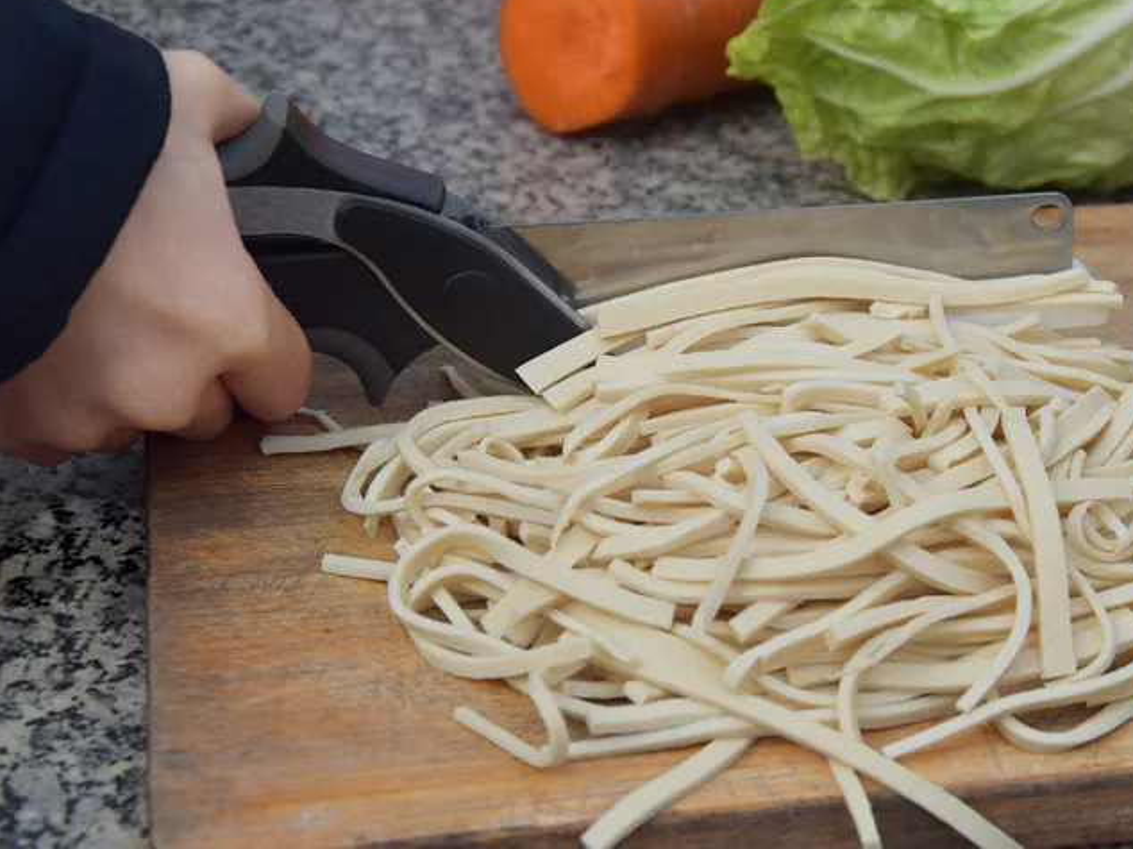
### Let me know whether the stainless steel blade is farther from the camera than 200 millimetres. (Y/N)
Y

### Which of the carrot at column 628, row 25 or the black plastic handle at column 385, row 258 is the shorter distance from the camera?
the black plastic handle

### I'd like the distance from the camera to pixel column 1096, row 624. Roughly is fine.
roughly 432 millimetres

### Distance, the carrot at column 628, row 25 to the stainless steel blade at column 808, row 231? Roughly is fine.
roughly 134 millimetres

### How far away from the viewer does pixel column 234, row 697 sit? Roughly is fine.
roughly 415 millimetres

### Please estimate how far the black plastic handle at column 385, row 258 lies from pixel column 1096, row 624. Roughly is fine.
roughly 156 millimetres

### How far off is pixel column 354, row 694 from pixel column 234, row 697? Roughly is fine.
roughly 21 millimetres

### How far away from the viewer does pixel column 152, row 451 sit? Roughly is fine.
roughly 463 millimetres

